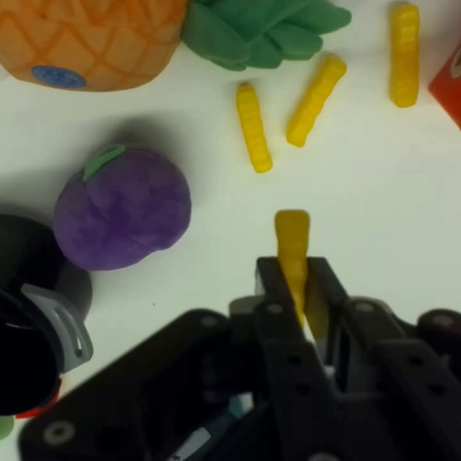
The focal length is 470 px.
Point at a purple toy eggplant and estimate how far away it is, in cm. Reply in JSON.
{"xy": [123, 207], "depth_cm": 25.5}
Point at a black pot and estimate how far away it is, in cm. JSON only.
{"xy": [52, 262], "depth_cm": 30.0}
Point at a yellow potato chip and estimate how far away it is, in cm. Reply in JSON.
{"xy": [292, 226], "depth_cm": 17.3}
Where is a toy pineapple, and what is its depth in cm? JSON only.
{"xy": [79, 38], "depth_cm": 19.2}
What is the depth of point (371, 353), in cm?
10.4
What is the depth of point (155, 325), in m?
0.377
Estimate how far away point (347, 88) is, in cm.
27.4
